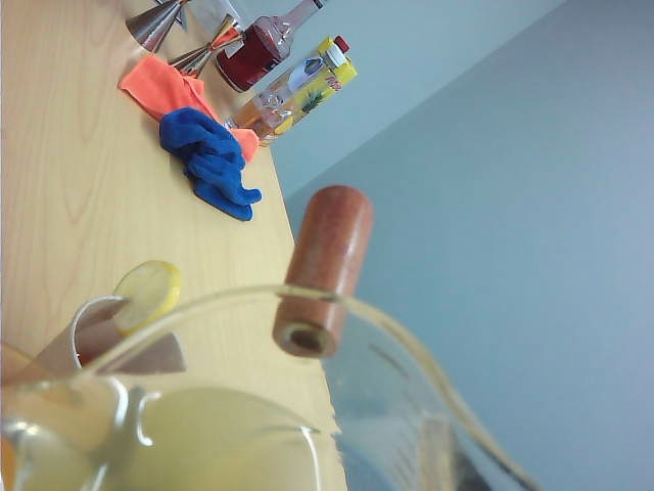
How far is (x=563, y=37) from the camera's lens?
2.061 meters

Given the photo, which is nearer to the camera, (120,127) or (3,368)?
(3,368)

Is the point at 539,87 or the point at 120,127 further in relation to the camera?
the point at 539,87

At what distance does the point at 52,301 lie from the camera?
0.356m

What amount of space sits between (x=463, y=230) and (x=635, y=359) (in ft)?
2.447

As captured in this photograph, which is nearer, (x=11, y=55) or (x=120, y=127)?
(x=11, y=55)

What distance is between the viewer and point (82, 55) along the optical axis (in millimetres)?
573

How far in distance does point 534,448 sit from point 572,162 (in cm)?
103.8

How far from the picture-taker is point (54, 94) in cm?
48.9

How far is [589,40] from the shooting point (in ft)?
6.497

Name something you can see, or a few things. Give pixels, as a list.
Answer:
- cup [337, 409]

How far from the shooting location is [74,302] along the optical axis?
37.2 cm

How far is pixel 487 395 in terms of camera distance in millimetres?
1589

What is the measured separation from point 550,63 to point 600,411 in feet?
4.736

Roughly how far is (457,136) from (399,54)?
0.456 m

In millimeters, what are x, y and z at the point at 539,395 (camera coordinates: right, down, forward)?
(662, 486, 1501)

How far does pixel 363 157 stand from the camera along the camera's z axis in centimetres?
242.8

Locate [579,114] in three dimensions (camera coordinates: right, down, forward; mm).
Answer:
(977, -514, 1847)
